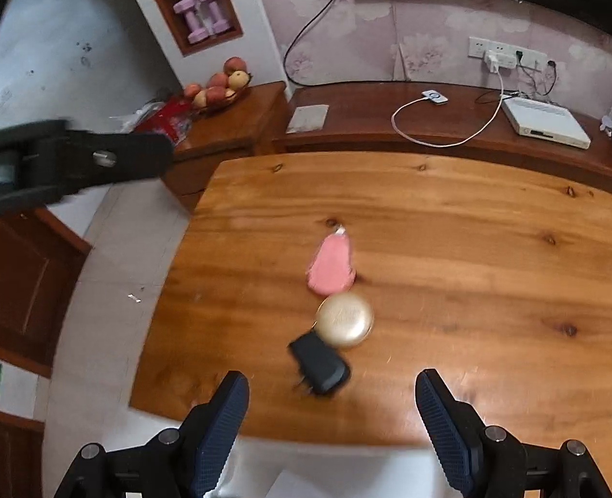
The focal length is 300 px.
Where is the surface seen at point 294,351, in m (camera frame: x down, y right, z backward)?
(0.090, -0.011, -0.251)

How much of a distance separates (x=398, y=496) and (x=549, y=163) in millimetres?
1065

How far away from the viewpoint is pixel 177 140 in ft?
3.06

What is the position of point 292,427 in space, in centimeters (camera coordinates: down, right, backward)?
(15.8, -1.5, -23.3)

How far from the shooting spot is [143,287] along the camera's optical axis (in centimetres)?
128.3

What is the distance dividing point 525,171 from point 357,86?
954mm

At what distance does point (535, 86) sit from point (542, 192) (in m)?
1.01

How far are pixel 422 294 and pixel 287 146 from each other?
85.0 cm

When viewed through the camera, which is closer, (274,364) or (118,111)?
(274,364)

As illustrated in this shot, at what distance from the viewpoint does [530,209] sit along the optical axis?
0.964ft

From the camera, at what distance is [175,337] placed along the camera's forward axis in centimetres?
31.5

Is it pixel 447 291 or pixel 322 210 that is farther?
pixel 322 210

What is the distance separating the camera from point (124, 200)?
1791mm

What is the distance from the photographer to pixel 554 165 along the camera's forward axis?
732mm

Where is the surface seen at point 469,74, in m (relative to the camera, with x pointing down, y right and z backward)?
(-0.740, 0.620, -0.921)

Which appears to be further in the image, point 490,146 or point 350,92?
point 350,92

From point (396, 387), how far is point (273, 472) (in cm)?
13.7

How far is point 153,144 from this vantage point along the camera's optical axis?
0.09 metres

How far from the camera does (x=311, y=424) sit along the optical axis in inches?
9.09

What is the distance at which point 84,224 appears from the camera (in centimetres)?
160.6

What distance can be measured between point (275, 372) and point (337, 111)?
0.97 meters

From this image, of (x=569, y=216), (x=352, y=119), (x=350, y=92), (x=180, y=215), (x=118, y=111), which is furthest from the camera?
(x=118, y=111)

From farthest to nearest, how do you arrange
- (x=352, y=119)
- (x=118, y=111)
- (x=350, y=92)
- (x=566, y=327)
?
(x=118, y=111), (x=350, y=92), (x=352, y=119), (x=566, y=327)
